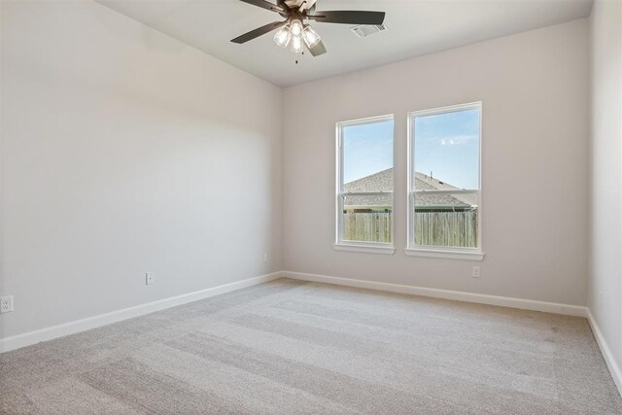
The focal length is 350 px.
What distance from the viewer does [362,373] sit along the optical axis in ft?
7.47

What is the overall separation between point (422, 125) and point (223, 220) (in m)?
2.79

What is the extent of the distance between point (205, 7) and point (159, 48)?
795 millimetres

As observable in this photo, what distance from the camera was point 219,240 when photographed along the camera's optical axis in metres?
4.43

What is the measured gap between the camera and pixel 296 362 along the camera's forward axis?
245 centimetres

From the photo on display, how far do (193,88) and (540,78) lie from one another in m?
3.78

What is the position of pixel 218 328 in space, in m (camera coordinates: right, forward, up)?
(-0.83, 3.14, -1.07)

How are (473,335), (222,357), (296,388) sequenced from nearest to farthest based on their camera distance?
(296,388), (222,357), (473,335)

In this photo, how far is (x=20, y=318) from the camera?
8.89 ft

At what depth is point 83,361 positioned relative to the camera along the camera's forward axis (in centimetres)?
247

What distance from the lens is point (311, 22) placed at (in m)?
3.48

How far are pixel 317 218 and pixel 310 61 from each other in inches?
83.8

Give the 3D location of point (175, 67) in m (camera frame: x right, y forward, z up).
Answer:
(-1.50, 3.90, 1.55)

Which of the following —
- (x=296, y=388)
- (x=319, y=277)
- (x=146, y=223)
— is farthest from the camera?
(x=319, y=277)

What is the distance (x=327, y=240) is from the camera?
5090 millimetres

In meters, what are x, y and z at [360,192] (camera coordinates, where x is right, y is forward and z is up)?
(0.68, 4.91, 0.20)

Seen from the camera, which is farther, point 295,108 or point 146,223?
point 295,108

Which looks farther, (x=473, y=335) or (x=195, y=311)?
(x=195, y=311)

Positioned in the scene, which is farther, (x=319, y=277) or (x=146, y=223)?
(x=319, y=277)

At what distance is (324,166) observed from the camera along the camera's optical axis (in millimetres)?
5129

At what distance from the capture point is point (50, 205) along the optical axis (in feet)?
9.45

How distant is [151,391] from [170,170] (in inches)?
94.9

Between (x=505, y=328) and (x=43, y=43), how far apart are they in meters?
4.58
